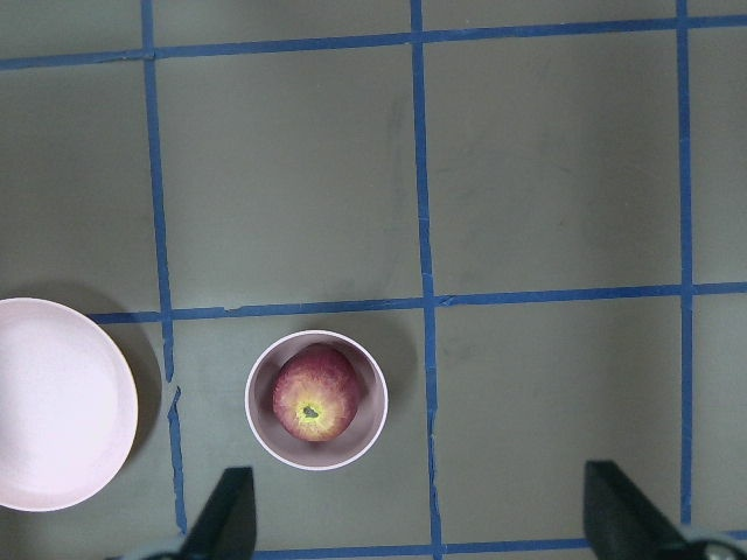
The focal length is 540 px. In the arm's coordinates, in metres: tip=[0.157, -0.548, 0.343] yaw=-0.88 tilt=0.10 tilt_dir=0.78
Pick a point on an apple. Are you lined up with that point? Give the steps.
Apple: pixel (318, 390)
Spot straight below the gripper: (395, 340)
Error right in the image ≈ -0.065 m
Error up in the image ≈ -0.031 m
Image right, in the arm's axes = (cos(yaw), sin(yaw)) = (cos(-0.88), sin(-0.88)) = (0.637, -0.771)
Image up, in the arm's axes = (-sin(yaw), cos(yaw)) = (0.771, 0.637)
Move = error right × image right + error up × image up = -0.065 × (0.637, -0.771) + (-0.031) × (0.771, 0.637) = (-0.065, 0.030) m
Target = tip + move = (0.157, -0.548) + (-0.065, 0.030) = (0.092, -0.518) m
Distance to move = √((-0.065)² + 0.030²) = 0.072 m
Lined up (within 0.02 m)? 0.072 ≥ 0.02, so no
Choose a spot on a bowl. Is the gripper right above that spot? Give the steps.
Bowl: pixel (309, 455)
Spot straight below the gripper: (395, 340)
Error right in the image ≈ -0.077 m
Error up in the image ≈ -0.095 m
Image right, in the arm's axes = (cos(yaw), sin(yaw)) = (cos(-0.88), sin(-0.88)) = (0.637, -0.771)
Image up, in the arm's axes = (-sin(yaw), cos(yaw)) = (0.771, 0.637)
Move = error right × image right + error up × image up = -0.077 × (0.637, -0.771) + (-0.095) × (0.771, 0.637) = (-0.122, -0.001) m
Target = tip + move = (0.157, -0.548) + (-0.122, -0.001) = (0.035, -0.549) m
Distance to move = √((-0.122)² + (-0.001)²) = 0.122 m
Lined up (within 0.02 m)? 0.122 ≥ 0.02, so no
